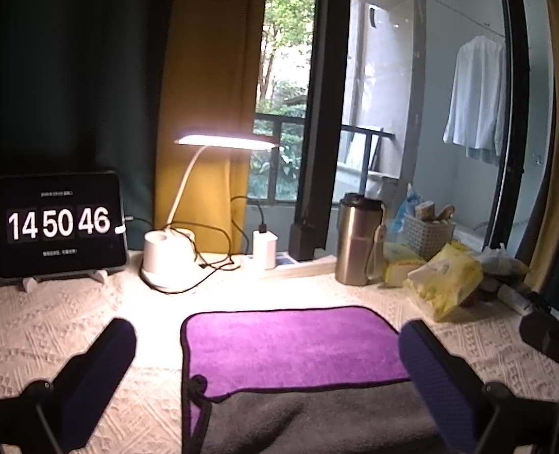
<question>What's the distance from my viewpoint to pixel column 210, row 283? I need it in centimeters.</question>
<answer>About 52.7 centimeters from the camera.</answer>
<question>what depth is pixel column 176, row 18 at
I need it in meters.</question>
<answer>The depth is 0.426 meters.</answer>
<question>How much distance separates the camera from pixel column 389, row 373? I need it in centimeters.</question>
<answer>It's roughly 33.5 centimeters from the lens.</answer>
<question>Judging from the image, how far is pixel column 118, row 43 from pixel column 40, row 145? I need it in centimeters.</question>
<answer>23.3 centimeters or so.</answer>
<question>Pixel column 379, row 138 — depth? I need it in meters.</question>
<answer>Close to 2.535 meters.</answer>
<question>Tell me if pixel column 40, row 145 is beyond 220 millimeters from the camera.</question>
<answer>yes</answer>
